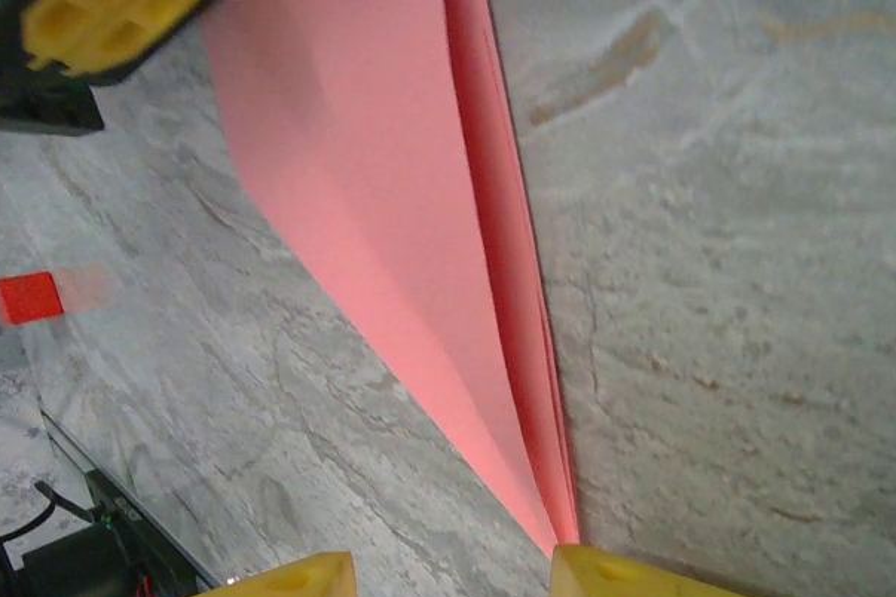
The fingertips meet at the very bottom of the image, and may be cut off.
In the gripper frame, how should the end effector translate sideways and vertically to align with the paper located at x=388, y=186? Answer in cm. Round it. left 1 / up 5
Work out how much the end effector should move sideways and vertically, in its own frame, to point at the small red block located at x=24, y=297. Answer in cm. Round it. left 27 / down 5
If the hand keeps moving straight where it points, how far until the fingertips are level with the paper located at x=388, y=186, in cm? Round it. 5
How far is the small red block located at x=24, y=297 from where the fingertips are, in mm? 398
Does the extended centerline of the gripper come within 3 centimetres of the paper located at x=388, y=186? No.
